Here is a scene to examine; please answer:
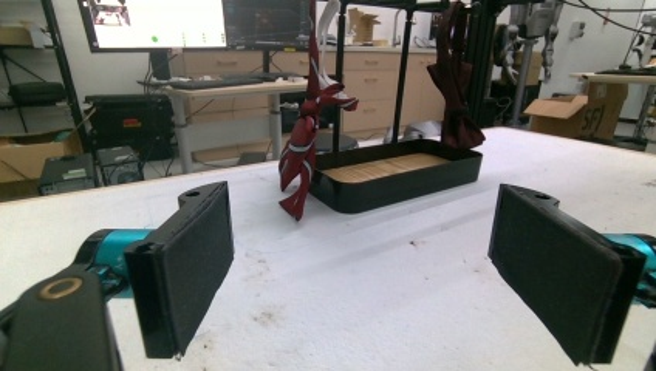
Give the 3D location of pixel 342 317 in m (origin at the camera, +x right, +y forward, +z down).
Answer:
(0.008, 0.186, 0.073)

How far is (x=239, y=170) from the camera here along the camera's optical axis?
417 mm

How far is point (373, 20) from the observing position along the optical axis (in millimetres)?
3105

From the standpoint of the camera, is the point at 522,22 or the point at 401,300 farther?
the point at 522,22

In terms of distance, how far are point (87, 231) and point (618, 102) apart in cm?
277.8

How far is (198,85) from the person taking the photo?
137.5 centimetres

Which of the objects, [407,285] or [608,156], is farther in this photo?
[608,156]

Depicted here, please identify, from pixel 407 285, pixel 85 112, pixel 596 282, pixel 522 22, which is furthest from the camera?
pixel 522 22

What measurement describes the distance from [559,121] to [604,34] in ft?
9.93

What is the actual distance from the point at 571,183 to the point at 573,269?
1.300 ft

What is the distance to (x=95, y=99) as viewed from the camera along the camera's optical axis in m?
2.31

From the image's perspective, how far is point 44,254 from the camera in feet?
0.80

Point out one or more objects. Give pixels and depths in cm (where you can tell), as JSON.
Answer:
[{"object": "necktie", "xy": [304, 150], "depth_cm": 27.0}, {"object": "bow tie", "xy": [455, 84]}, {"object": "tray", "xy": [403, 176], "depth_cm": 32.1}]

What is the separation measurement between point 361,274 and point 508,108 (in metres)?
4.00

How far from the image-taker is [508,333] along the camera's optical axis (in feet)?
0.58

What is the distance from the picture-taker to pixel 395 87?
333.1cm

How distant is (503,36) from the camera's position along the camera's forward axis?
3239 mm

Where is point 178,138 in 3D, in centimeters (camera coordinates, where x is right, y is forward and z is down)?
(-77.0, 172.4, -24.3)
